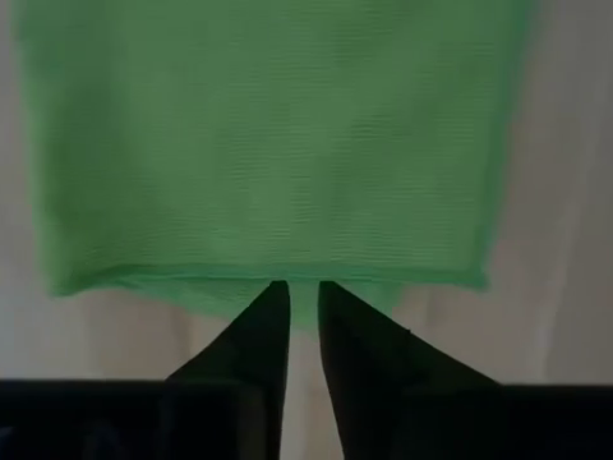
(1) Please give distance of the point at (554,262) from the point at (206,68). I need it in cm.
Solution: 14.1 cm
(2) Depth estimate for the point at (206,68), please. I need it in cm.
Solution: 13.2 cm
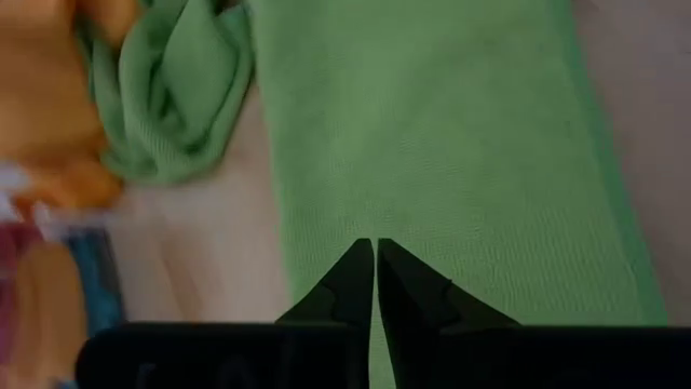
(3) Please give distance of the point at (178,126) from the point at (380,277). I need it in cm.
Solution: 18.9 cm
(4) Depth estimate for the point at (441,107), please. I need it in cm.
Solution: 16.4 cm
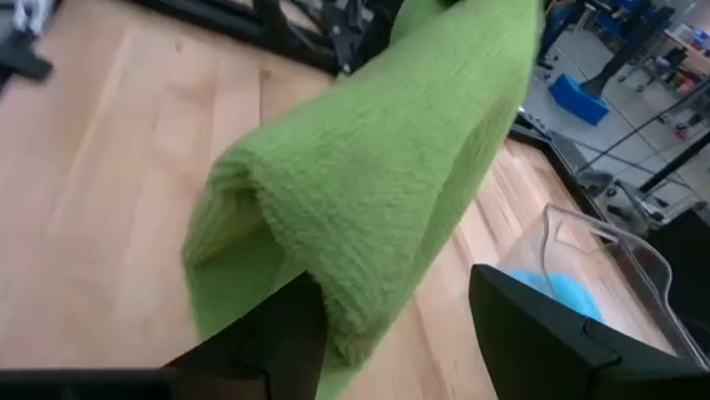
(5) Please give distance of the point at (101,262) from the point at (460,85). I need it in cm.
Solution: 25.3 cm
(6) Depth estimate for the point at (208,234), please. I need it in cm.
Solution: 10.0 cm
